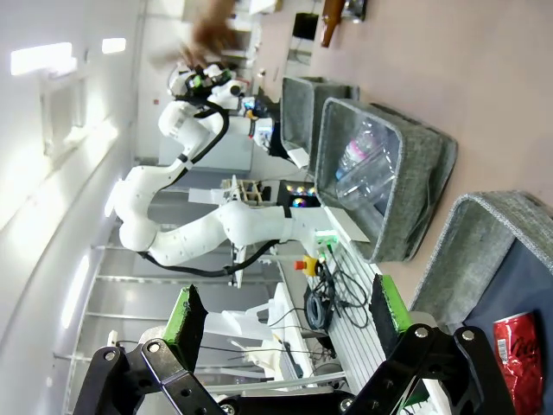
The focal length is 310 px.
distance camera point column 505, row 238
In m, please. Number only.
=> 0.30
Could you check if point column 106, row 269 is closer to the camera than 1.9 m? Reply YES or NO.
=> NO
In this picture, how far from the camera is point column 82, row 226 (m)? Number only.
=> 3.09
